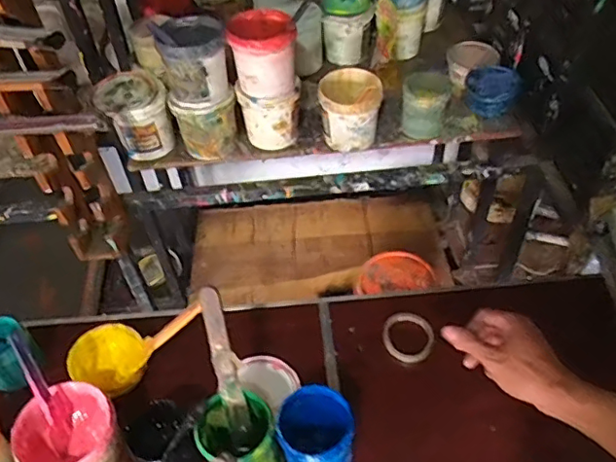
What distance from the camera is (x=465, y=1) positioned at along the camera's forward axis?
4.864ft

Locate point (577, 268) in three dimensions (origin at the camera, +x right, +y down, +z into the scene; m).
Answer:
(0.493, 0.069, 1.004)

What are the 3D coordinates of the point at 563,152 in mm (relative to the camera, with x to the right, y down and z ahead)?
(493, -152, 1059)

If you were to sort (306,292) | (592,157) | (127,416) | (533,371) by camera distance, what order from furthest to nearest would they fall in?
(306,292), (592,157), (127,416), (533,371)

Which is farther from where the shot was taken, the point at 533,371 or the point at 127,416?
the point at 127,416

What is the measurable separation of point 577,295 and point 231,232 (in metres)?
1.151

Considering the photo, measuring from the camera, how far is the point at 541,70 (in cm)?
110.9

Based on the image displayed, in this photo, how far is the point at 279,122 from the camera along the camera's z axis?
43.39 inches

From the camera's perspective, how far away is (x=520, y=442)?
0.804 metres

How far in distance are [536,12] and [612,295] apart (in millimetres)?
561

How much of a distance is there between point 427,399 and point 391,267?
0.651m

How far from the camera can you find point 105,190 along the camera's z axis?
1.041m

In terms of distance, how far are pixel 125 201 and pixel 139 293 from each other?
0.289m

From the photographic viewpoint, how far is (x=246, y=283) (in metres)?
1.777

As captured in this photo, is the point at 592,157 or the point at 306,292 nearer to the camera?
the point at 592,157

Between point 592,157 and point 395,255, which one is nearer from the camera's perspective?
point 592,157

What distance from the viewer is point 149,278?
1.811 m

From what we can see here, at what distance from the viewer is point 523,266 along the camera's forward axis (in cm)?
173.3

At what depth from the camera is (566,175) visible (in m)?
1.083

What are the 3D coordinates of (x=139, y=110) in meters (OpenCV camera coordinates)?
(-0.323, -0.232, 1.069)

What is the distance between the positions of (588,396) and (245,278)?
135.7 cm

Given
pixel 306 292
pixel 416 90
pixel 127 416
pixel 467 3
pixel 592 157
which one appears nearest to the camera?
pixel 127 416

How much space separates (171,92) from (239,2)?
0.454m
